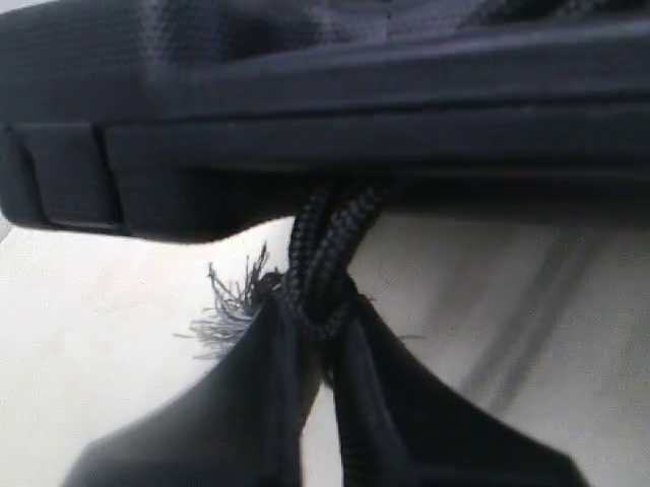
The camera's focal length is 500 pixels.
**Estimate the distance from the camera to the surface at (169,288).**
32.6 cm

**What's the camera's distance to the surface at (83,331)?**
34.5 cm

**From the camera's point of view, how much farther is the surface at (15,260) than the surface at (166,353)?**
11.1 cm

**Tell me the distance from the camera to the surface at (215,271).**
31.6 cm

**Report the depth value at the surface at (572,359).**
20.6 cm

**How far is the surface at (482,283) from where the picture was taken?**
23.6 cm

